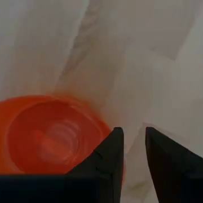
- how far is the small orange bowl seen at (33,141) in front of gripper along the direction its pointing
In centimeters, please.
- 4.6 cm.
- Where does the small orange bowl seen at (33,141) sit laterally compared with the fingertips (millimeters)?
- Left: 88 mm.
